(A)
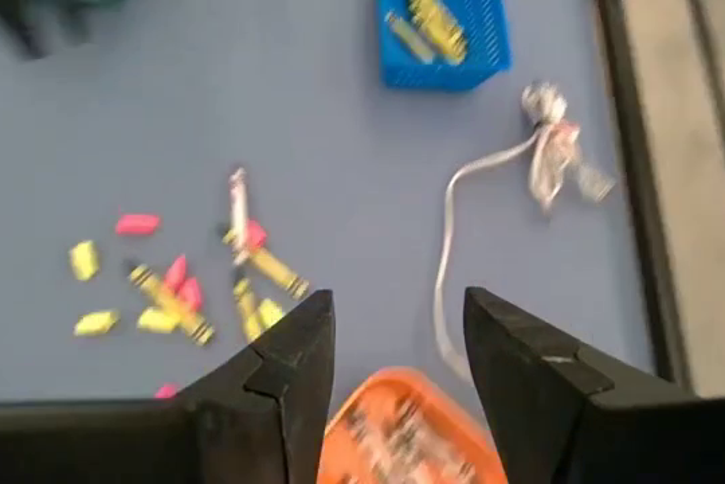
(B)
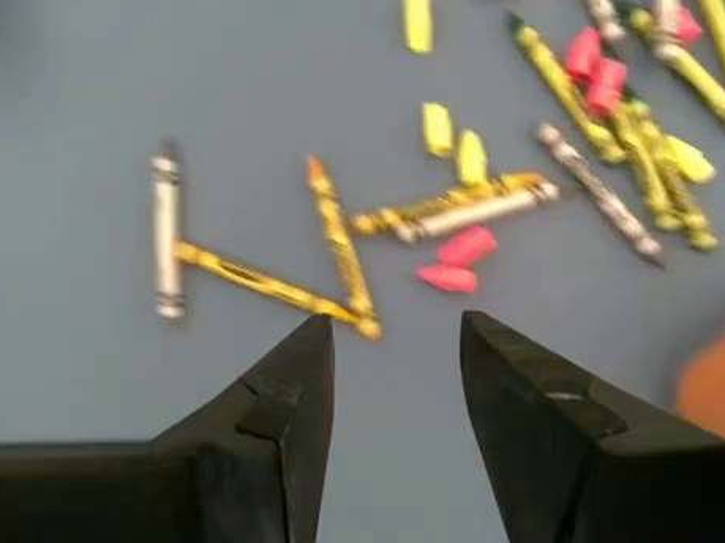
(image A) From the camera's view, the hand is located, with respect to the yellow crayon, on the right.
